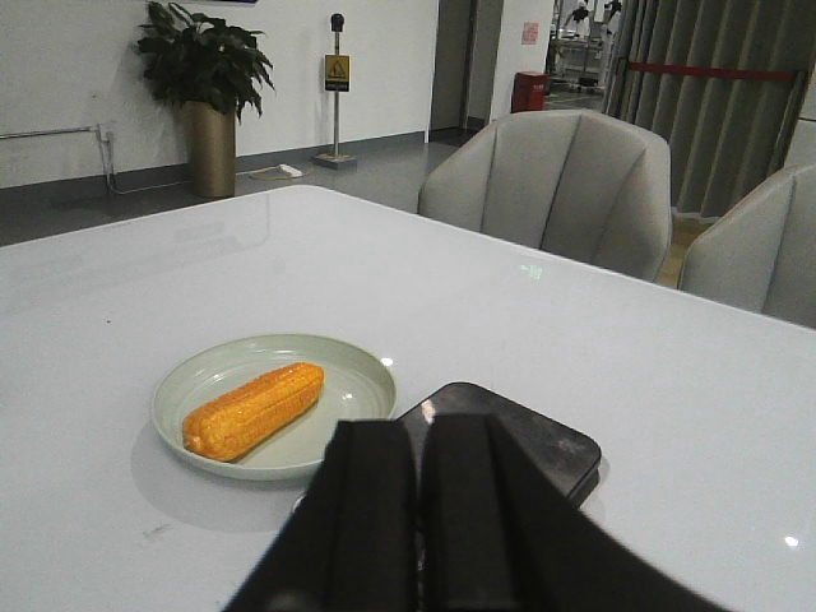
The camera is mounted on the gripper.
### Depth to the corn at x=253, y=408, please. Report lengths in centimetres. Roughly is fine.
47

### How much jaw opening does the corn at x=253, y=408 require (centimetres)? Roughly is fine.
4

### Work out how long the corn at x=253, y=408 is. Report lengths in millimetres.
123

